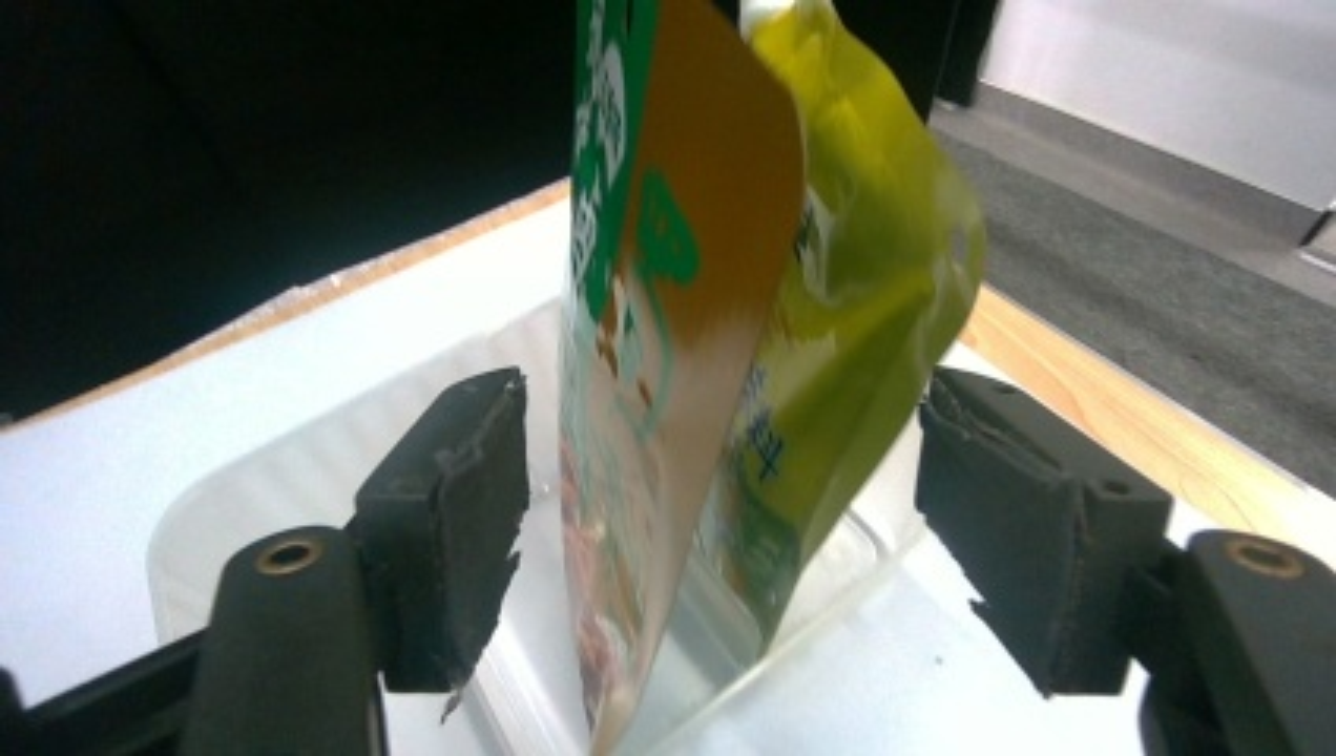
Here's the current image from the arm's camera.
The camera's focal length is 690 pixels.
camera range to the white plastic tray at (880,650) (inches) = 10.1
